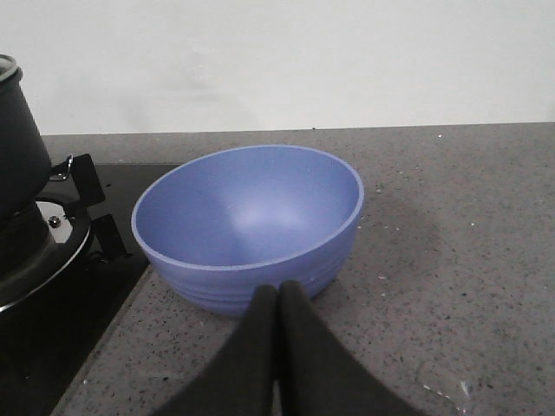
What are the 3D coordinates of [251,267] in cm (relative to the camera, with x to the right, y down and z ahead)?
(-1.4, 3.4, 21.0)

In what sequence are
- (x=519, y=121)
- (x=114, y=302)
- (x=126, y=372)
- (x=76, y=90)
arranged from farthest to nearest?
(x=76, y=90) → (x=519, y=121) → (x=114, y=302) → (x=126, y=372)

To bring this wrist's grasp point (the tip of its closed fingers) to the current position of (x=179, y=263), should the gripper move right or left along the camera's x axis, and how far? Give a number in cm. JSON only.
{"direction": "left", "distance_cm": 5.3}

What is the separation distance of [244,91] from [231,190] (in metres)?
0.232

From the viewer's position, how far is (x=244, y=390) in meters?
0.067

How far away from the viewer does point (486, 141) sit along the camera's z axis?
45.9 centimetres

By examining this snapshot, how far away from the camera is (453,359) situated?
0.788 ft

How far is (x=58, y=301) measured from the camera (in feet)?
1.025

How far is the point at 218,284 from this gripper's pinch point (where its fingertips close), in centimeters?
10.4

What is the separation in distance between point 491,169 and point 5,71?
0.416 meters

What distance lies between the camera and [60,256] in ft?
1.126

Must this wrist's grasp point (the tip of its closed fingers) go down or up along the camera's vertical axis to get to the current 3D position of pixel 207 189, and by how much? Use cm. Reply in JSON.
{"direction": "up", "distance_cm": 3.9}

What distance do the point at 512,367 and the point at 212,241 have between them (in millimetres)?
212

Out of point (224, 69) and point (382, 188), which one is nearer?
point (382, 188)

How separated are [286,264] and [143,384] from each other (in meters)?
0.116

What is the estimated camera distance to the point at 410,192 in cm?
39.1

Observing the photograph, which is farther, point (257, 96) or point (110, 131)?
point (110, 131)

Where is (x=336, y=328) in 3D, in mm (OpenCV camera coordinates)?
(35, 81, 266)

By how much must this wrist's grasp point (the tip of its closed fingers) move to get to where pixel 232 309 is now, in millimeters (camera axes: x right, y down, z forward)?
(-27, 29, 115)

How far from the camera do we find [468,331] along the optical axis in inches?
10.03

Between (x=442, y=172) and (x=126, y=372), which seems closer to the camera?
(x=126, y=372)

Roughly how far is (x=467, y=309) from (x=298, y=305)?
0.210m

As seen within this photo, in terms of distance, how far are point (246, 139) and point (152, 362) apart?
0.324m

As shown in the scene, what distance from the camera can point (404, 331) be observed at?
0.851 feet

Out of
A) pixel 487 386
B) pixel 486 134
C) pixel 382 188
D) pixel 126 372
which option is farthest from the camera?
pixel 486 134

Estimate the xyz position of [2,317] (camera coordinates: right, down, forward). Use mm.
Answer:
(-194, 83, 299)

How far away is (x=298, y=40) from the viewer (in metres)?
0.494
